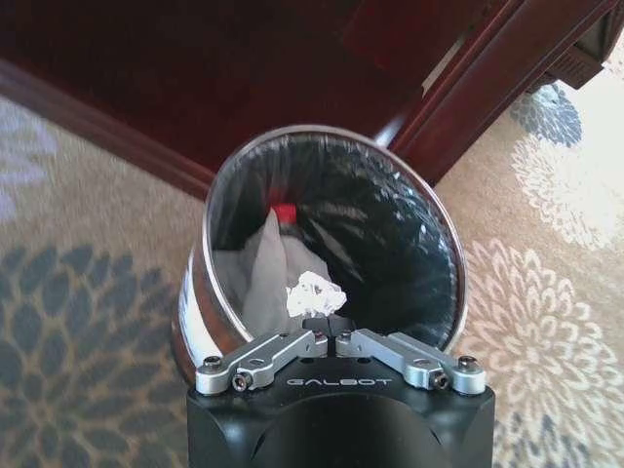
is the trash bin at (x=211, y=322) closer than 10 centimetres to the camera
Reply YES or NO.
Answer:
NO
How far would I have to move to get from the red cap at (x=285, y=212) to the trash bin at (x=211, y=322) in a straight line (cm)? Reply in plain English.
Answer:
Roughly 17.5 centimetres in a straight line.
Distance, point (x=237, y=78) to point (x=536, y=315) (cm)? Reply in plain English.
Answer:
Looks like 70.6 centimetres.
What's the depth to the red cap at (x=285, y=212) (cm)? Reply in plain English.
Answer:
42.9 centimetres or so.
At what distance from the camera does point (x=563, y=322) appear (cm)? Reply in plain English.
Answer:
I'd estimate 75.6 centimetres.
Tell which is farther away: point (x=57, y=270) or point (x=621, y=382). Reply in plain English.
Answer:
Point (x=621, y=382) lies farther out.
